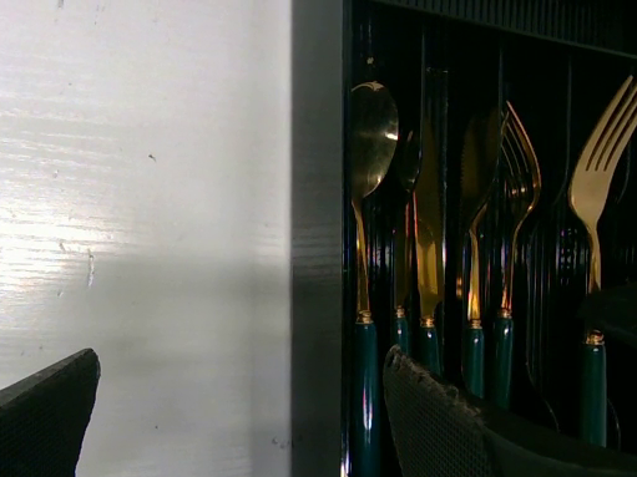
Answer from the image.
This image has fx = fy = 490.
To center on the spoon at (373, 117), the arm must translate right.
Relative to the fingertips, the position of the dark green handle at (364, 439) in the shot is lower.
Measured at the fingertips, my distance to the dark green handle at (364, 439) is 10 cm.
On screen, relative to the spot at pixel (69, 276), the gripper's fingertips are lower.
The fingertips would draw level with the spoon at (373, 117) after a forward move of 10 cm.
